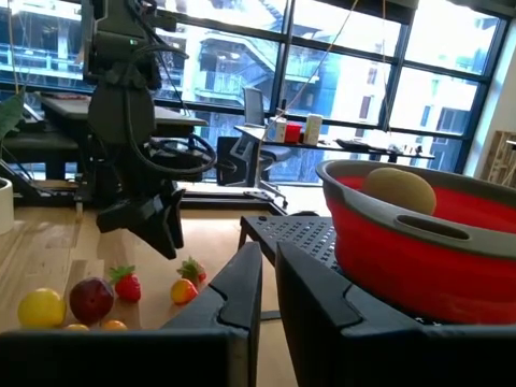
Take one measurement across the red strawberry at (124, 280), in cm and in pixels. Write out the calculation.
True size ≈ 4.3 cm
Endpoints: (122, 267), (128, 301)
Size in the image = √((128 − 122)² + (301 − 267)²) = 35 px
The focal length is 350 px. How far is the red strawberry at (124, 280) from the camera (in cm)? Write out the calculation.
Distance = focal length × true size ÷ size in the image = 350 × 4.3 ÷ 35 = 43.0 cm
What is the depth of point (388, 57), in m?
3.765
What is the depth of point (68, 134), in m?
1.042
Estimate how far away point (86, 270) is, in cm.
48.7
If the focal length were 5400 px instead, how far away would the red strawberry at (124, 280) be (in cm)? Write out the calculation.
Distance = focal length × true size ÷ size in the image = 5400 × 4.3 ÷ 35 = 663.4 cm
